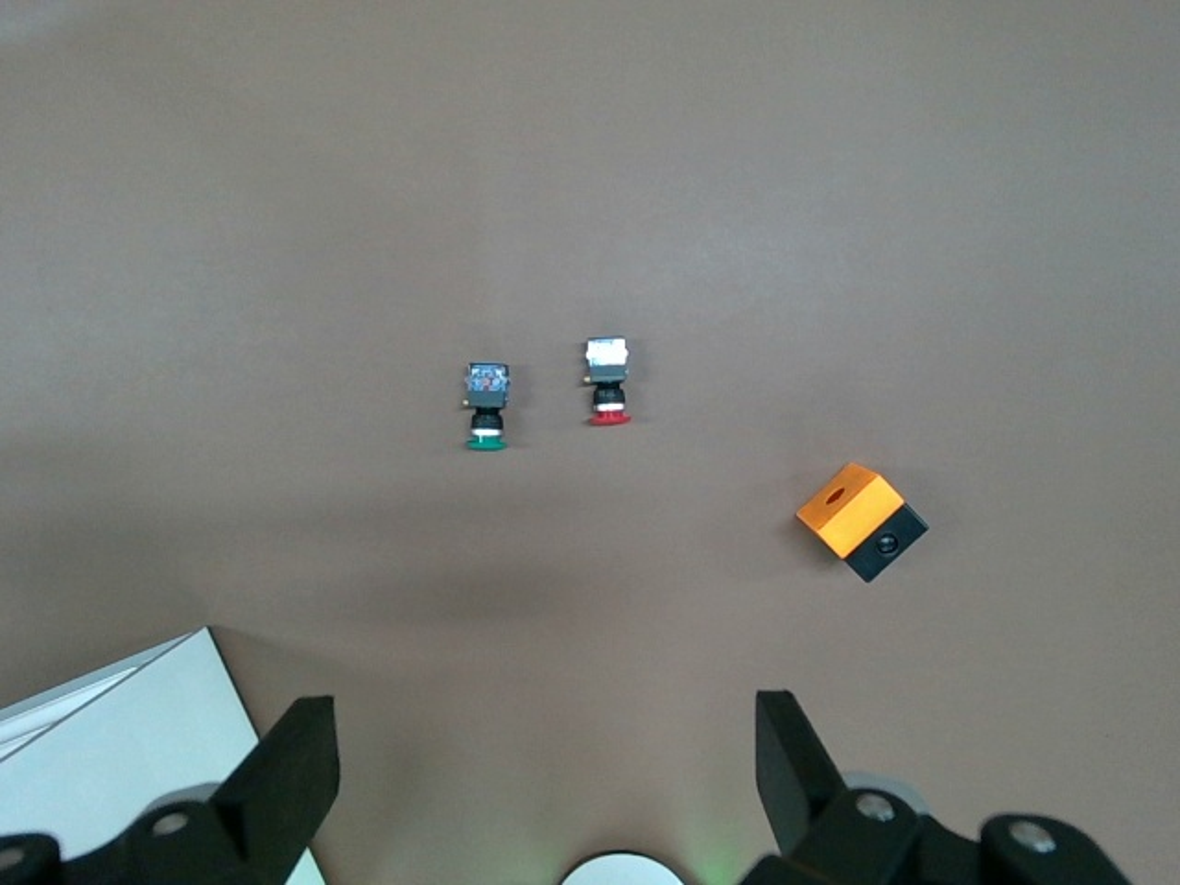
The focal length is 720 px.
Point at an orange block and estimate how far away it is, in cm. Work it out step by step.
Location: (850, 507)
Edge pixels: (820, 537), (882, 476)
Apparent size = sqrt((882 - 820)**2 + (537 - 476)**2) = 87 px
Actual size ~ 7.3 cm
Distance from the camera = focal length * actual size / apparent size = 720 * 7.3 / 87 = 60.4 cm
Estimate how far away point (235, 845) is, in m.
0.11
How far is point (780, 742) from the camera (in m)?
0.13
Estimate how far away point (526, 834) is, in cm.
73.0
